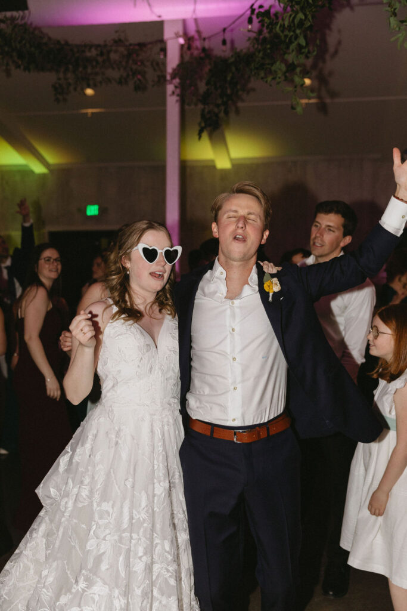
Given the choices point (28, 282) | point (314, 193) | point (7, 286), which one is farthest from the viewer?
point (314, 193)

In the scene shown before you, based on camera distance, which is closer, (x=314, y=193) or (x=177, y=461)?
(x=177, y=461)

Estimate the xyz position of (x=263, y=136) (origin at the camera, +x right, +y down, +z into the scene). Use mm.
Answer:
(793, -2249, 7434)

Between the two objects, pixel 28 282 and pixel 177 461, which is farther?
pixel 28 282

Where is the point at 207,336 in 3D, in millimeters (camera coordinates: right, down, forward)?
(16, 119, 2172)

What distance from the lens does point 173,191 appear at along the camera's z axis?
4.61 metres

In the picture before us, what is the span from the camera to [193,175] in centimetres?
848

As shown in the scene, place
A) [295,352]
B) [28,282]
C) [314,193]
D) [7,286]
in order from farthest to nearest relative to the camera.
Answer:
1. [314,193]
2. [7,286]
3. [28,282]
4. [295,352]

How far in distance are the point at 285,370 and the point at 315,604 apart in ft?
4.22

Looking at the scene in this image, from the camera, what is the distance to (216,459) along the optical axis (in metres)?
2.11

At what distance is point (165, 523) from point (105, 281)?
3.40 ft

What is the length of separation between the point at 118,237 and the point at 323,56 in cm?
421

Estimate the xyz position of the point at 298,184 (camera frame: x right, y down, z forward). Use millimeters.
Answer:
(1407, -1800, 8289)

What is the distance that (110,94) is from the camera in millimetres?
6484

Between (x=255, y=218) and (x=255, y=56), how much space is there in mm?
1319

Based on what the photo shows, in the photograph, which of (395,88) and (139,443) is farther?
(395,88)

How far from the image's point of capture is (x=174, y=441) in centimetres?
221

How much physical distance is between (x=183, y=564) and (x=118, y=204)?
23.6 ft

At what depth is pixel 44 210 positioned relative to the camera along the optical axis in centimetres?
894

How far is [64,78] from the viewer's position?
5535 mm

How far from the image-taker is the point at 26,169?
8.91 meters

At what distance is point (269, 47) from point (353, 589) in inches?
113

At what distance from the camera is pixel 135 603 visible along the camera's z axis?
1.98 metres
